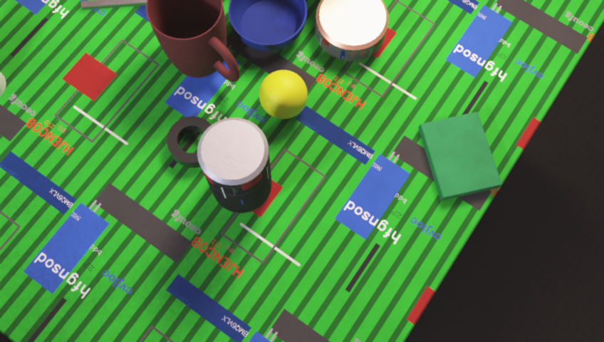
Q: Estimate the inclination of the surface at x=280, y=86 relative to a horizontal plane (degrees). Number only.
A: 9
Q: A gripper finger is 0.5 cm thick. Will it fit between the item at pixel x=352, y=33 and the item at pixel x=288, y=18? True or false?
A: True
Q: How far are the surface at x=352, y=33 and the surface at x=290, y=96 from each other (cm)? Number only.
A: 11.3
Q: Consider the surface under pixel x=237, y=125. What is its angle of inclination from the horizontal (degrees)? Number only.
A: 0
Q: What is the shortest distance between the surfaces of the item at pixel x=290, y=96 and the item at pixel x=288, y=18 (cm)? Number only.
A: 3.0
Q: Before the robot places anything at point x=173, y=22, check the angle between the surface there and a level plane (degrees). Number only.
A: 84
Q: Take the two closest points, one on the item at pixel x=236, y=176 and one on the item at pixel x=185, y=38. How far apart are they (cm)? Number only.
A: 7.2
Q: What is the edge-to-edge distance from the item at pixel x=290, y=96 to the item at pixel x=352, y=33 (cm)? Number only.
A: 5.5
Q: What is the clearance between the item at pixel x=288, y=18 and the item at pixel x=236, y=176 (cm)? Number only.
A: 12.2
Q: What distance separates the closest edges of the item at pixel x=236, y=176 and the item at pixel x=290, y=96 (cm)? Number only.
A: 4.7
